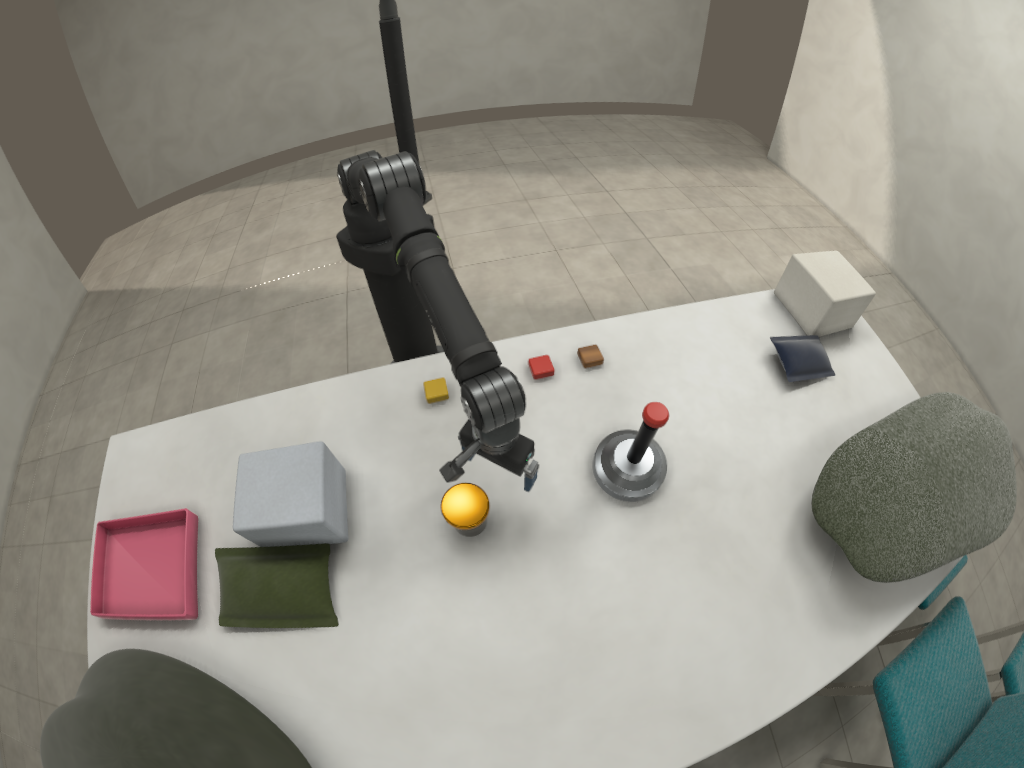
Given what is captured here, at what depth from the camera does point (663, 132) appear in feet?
11.81

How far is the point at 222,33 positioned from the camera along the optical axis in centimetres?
238.6

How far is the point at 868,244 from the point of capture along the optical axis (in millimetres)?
2603

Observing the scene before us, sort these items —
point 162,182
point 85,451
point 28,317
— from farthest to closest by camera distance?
point 162,182, point 28,317, point 85,451

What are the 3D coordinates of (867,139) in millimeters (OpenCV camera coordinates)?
(2855, -1964, 2222)

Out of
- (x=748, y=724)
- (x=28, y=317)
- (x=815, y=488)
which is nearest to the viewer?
(x=748, y=724)

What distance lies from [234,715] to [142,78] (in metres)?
5.08

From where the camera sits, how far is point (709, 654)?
1.992 feet

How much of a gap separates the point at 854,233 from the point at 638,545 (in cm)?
370.4

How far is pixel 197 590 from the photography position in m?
0.66

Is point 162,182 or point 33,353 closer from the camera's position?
point 33,353

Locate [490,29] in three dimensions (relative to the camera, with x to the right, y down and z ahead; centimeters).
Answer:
(-21.0, -346.0, 321.1)

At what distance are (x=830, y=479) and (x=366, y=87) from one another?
462.0 cm

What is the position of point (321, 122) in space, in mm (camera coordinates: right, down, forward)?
(-1938, -2660, 3531)

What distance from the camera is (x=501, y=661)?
2.044 ft

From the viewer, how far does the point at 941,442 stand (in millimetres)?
683

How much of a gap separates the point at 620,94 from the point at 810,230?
277.1 cm

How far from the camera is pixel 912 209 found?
2058mm

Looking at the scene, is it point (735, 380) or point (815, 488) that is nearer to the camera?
point (815, 488)

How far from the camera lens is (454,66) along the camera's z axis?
346.0 centimetres

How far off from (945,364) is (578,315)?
267.5cm

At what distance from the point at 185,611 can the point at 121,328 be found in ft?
9.14

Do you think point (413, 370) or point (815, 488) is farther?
point (413, 370)
